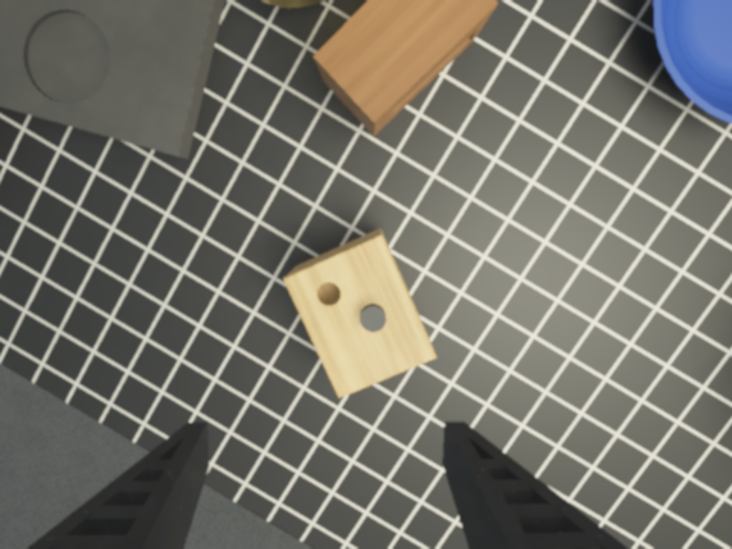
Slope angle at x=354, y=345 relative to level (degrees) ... 0 degrees
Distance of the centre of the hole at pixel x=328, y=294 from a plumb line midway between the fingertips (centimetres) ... 1.2 cm
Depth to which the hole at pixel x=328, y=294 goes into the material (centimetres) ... 1.5 cm
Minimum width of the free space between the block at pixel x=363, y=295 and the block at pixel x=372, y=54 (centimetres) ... 4.7 cm
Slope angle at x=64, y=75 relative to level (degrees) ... 0 degrees
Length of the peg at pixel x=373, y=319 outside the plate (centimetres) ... 0.7 cm
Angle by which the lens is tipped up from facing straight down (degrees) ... 8 degrees
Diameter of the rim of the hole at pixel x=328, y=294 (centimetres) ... 1.1 cm
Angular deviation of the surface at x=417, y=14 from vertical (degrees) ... 90 degrees
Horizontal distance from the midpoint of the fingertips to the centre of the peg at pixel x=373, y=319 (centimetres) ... 1.0 cm
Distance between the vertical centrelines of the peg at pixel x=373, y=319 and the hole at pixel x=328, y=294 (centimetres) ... 2.2 cm
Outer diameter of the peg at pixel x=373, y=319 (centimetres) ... 1.2 cm
